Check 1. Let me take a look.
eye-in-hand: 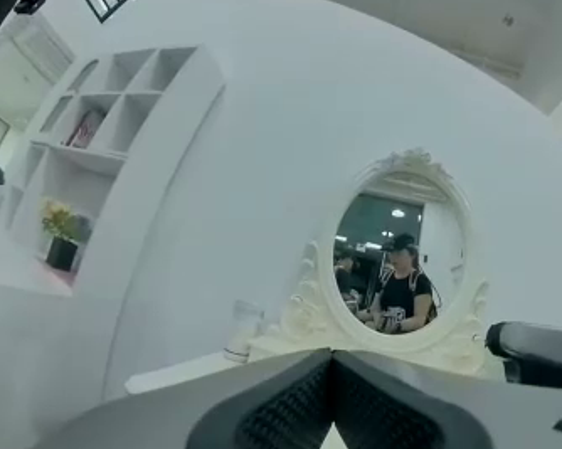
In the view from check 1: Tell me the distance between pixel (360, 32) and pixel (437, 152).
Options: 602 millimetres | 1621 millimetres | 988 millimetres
988 millimetres
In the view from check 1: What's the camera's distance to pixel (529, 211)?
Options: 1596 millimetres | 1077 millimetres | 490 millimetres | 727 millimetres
727 millimetres
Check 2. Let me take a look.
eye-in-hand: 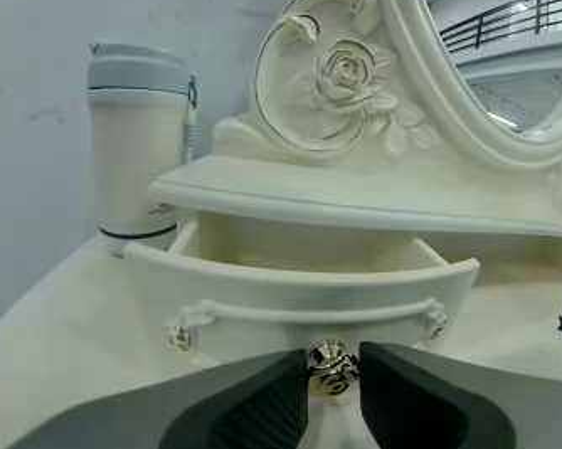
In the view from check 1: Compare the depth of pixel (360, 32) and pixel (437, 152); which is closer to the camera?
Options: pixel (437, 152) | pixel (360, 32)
pixel (437, 152)
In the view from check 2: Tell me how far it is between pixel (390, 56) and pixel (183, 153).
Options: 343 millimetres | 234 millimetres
234 millimetres
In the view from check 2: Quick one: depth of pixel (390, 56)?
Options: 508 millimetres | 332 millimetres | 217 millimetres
217 millimetres
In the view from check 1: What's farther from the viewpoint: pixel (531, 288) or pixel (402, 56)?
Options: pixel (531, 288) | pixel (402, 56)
pixel (402, 56)
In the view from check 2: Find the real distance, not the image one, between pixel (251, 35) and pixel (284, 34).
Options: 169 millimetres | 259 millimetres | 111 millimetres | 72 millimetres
72 millimetres
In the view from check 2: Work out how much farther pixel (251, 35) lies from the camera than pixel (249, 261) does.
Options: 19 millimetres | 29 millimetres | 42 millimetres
42 millimetres
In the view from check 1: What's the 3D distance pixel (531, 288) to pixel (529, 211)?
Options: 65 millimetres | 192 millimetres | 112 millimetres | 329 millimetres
329 millimetres
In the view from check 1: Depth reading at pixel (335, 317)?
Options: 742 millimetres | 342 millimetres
742 millimetres
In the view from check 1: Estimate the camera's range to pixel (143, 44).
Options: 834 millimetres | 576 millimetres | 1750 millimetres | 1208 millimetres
1750 millimetres
